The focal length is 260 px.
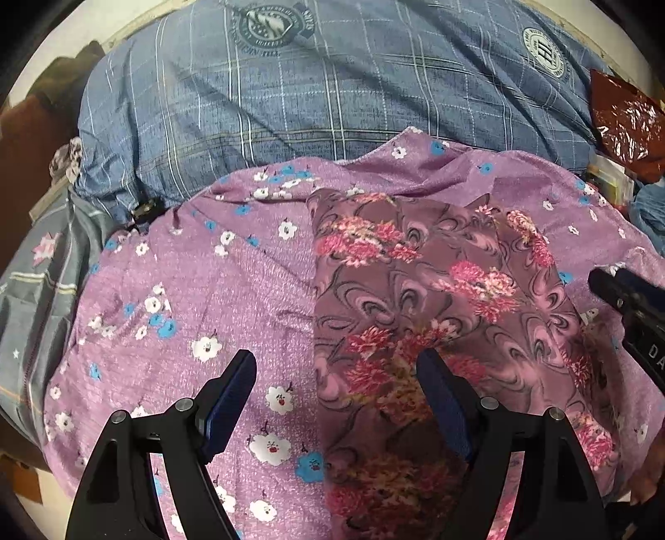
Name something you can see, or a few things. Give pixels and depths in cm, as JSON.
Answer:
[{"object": "dark floral cloth", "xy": [437, 290], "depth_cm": 16.7}, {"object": "purple sheet", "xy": [233, 290], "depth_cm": 23.8}, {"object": "blue pillow", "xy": [290, 104], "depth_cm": 35.3}]

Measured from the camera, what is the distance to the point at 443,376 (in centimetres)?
8.4

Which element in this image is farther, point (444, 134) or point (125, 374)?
point (444, 134)

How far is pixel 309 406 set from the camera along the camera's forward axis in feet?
0.562

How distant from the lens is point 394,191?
317 mm

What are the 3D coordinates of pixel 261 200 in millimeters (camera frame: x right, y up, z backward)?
(-99, 112, -329)

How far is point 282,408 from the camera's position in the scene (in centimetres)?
17.0

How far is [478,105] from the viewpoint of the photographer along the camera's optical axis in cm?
33.4

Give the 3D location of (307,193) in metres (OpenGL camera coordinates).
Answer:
(-0.035, 0.115, -0.317)

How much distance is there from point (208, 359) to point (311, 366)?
0.298 ft

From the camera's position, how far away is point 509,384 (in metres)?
0.120

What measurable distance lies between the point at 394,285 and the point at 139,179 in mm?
525

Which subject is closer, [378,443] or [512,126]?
[378,443]

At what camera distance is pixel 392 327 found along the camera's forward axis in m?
0.155

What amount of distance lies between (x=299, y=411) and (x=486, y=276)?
177mm

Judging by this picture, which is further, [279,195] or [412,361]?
[279,195]

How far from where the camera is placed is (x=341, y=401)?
13.5 centimetres

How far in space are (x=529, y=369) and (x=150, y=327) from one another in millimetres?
331
